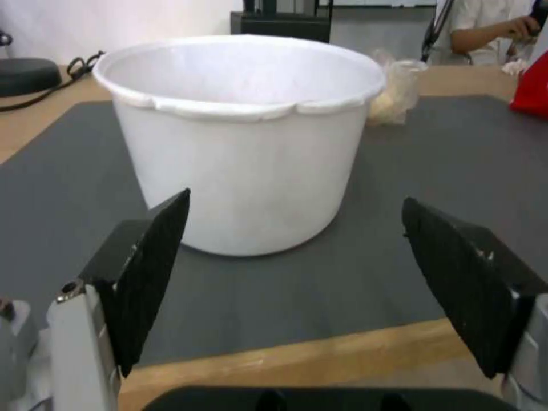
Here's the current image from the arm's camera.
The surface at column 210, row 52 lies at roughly 12.8 inches from the camera.
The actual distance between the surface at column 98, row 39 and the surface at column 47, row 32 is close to 4.2 inches.
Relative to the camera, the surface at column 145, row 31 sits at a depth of 26.2 inches.
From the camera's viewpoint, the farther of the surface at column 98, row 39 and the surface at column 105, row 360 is the surface at column 98, row 39.
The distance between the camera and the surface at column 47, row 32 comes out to 25.0 inches.
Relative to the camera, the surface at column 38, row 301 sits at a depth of 7.0 inches.
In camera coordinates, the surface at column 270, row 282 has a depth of 7.8 inches.
